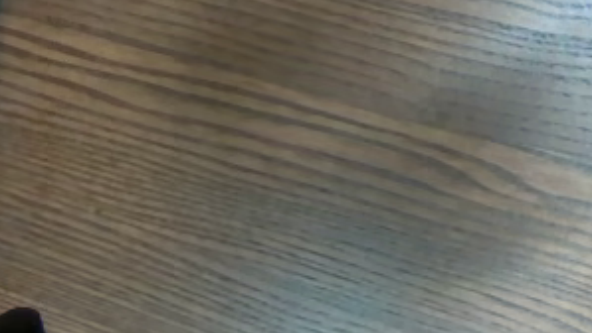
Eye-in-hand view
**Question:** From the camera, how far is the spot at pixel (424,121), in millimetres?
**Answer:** Maybe 223mm.

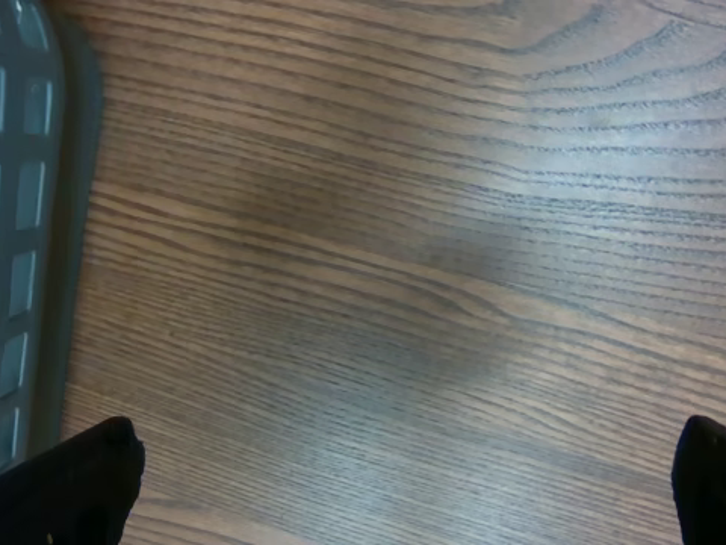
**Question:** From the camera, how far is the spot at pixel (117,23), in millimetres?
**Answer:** Maybe 228mm.

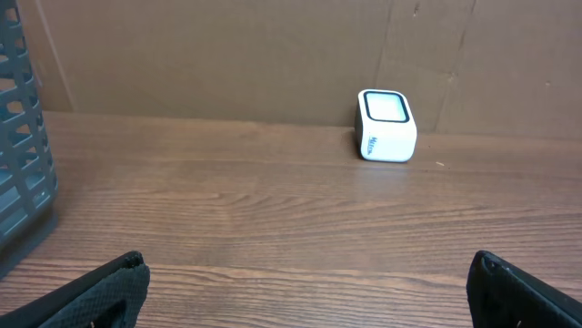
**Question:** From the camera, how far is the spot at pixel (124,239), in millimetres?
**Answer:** Maybe 321mm.

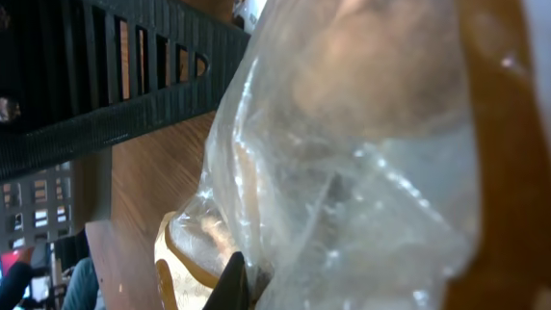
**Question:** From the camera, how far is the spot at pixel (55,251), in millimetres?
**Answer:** Maybe 2836mm.

